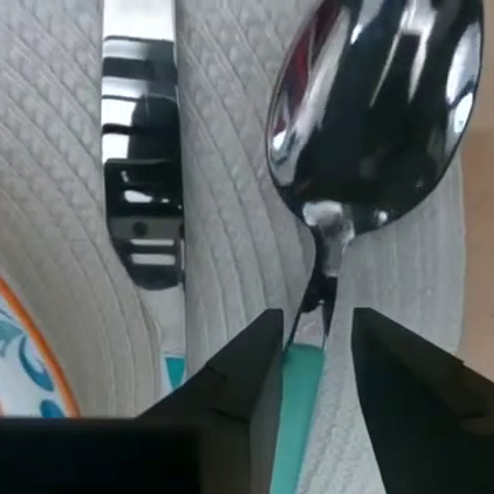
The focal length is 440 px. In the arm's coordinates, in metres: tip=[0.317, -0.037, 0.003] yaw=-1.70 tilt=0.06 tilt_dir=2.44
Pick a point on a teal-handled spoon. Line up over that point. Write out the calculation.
Teal-handled spoon: pixel (373, 95)
Where the gripper would land: (316, 324)
Offset right in the picture ≈ 0.008 m
Offset up in the picture ≈ 0.054 m
Picture right, in the arm's axes = (cos(yaw), sin(yaw)) = (cos(-1.70), sin(-1.70)) = (-0.129, -0.992)
Picture up, in the arm's axes = (-sin(yaw), cos(yaw)) = (0.992, -0.129)
Move = offset right · picture right + offset up · picture up = 0.008 · (-0.129, -0.992) + 0.054 · (0.992, -0.129) = (0.053, -0.015) m
Goal = tip + move = (0.317, -0.037) + (0.053, -0.015) = (0.370, -0.052) m
Distance to move = √(0.053² + (-0.015)²) = 0.055 m
Lined up before the move (within 0.02 m)? 0.055 ≥ 0.02, so no
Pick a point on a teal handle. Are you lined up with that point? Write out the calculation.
Teal handle: pixel (299, 384)
Where the gripper would land: (316, 324)
Offset right in the picture ≈ -0.004 m
Offset up in the picture ≈ -0.017 m
Picture right, in the arm's axes = (cos(yaw), sin(yaw)) = (cos(-1.70), sin(-1.70)) = (-0.129, -0.992)
Picture up, in the arm's axes = (-sin(yaw), cos(yaw)) = (0.992, -0.129)
Move = offset right · picture right + offset up · picture up = -0.004 · (-0.129, -0.992) + (-0.017) · (0.992, -0.129) = (-0.016, 0.006) m
Goal = tip + move = (0.317, -0.037) + (-0.016, 0.006) = (0.301, -0.031) m
Distance to move = √((-0.016)² + 0.006²) = 0.017 m
Lined up (within 0.02 m)? 0.017 < 0.02, so yes
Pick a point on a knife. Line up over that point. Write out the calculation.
Knife: pixel (137, 137)
Where the gripper would land: (316, 324)
Offset right in the picture ≈ -0.040 m
Offset up in the picture ≈ 0.045 m
Picture right, in the arm's axes = (cos(yaw), sin(yaw)) = (cos(-1.70), sin(-1.70)) = (-0.129, -0.992)
Picture up, in the arm's axes = (-sin(yaw), cos(yaw)) = (0.992, -0.129)
Move = offset right · picture right + offset up · picture up = -0.040 · (-0.129, -0.992) + 0.045 · (0.992, -0.129) = (0.050, 0.034) m
Goal = tip + move = (0.317, -0.037) + (0.050, 0.034) = (0.367, -0.003) m
Distance to move = √(0.050² + 0.034²) = 0.060 m
Lined up before the move (within 0.02 m)? 0.060 ≥ 0.02, so no
